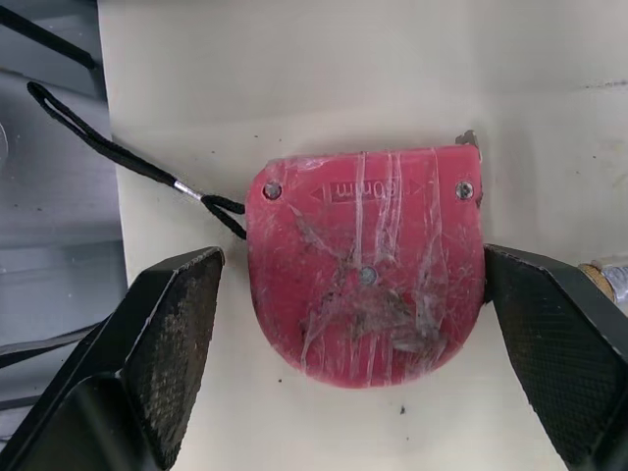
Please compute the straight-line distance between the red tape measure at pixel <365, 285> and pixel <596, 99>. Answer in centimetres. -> 8.6cm
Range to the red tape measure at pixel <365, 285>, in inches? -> 3.4in
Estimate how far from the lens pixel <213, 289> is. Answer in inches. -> 3.7in
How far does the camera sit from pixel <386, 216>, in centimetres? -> 8.8cm
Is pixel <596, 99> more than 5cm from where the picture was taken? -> yes
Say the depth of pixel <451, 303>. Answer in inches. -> 3.4in
